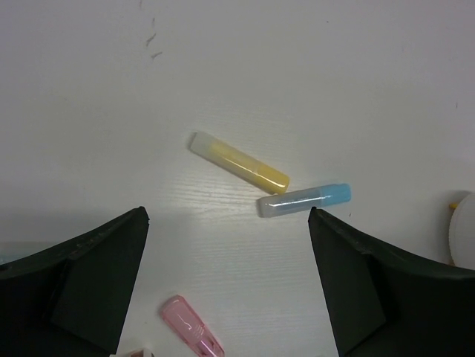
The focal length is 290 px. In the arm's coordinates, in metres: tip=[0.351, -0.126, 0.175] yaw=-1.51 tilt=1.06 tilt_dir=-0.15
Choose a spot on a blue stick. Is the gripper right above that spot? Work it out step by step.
Blue stick: at (304, 199)
Going straight down, the gripper lands at: (178, 219)
Offset right in the picture: about 0.145 m
Offset up in the picture: about 0.021 m
Picture right, in the arm's axes = (cos(yaw), sin(yaw)) = (cos(-1.51), sin(-1.51)) = (0.061, -0.998)
Picture up, in the arm's axes = (-sin(yaw), cos(yaw)) = (0.998, 0.061)
Move = offset right * picture right + offset up * picture up = 0.145 * (0.061, -0.998) + 0.021 * (0.998, 0.061) = (0.030, -0.143) m
New position = tip + move = (0.351, -0.126) + (0.030, -0.143) = (0.381, -0.269) m
Length of the move = sqrt(0.030^2 + (-0.143)^2) = 0.146 m
Lined up (within 0.02 m)? 0.146 >= 0.02, so no
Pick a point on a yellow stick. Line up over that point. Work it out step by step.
Yellow stick: at (239, 162)
Going straight down, the gripper lands at: (178, 219)
Offset right in the picture: about 0.062 m
Offset up in the picture: about 0.060 m
Picture right, in the arm's axes = (cos(yaw), sin(yaw)) = (cos(-1.51), sin(-1.51)) = (0.061, -0.998)
Picture up, in the arm's axes = (-sin(yaw), cos(yaw)) = (0.998, 0.061)
Move = offset right * picture right + offset up * picture up = 0.062 * (0.061, -0.998) + 0.060 * (0.998, 0.061) = (0.064, -0.058) m
New position = tip + move = (0.351, -0.126) + (0.064, -0.058) = (0.415, -0.184) m
Length of the move = sqrt(0.064^2 + (-0.058)^2) = 0.086 m
Lined up before the move (within 0.02 m)? 0.086 >= 0.02, so no
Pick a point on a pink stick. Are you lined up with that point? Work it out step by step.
Pink stick: at (191, 335)
Going straight down, the gripper lands at: (178, 219)
Offset right in the picture: about 0.015 m
Offset up in the picture: about -0.116 m
Picture right, in the arm's axes = (cos(yaw), sin(yaw)) = (cos(-1.51), sin(-1.51)) = (0.061, -0.998)
Picture up, in the arm's axes = (-sin(yaw), cos(yaw)) = (0.998, 0.061)
Move = offset right * picture right + offset up * picture up = 0.015 * (0.061, -0.998) + (-0.116) * (0.998, 0.061) = (-0.115, -0.022) m
New position = tip + move = (0.351, -0.126) + (-0.115, -0.022) = (0.236, -0.148) m
Length of the move = sqrt((-0.115)^2 + (-0.022)^2) = 0.117 m
Lined up (within 0.02 m)? 0.117 >= 0.02, so no
